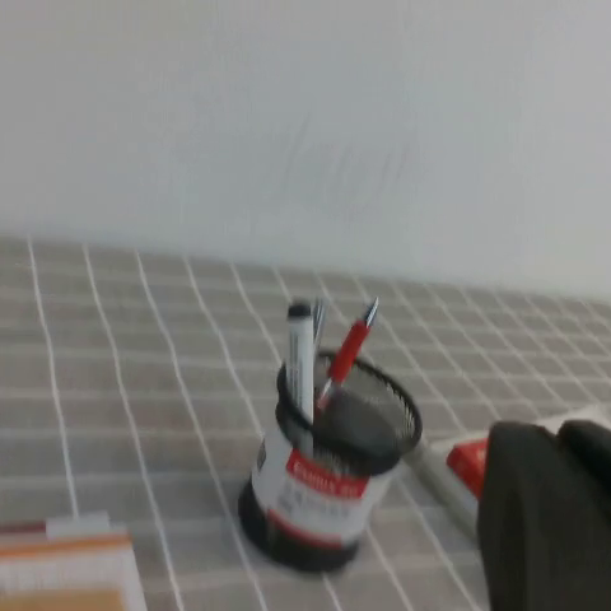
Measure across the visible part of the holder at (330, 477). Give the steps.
Physical size ≈ 13.4 cm
Opposite edges: (272, 557), (369, 364)
Size in pixels = √((369 − 272)² + (557 − 364)²) = 216 px
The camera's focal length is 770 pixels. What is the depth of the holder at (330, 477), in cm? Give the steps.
Distance from the camera = focal length × physical size / size in pixels = 770 × 13.4 / 216 = 47.8 cm
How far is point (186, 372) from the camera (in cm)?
62.6
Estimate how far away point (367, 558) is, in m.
0.50
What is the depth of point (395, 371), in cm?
71.5
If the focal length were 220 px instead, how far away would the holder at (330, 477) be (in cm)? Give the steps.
Distance from the camera = focal length × physical size / size in pixels = 220 × 13.4 / 216 = 13.6 cm
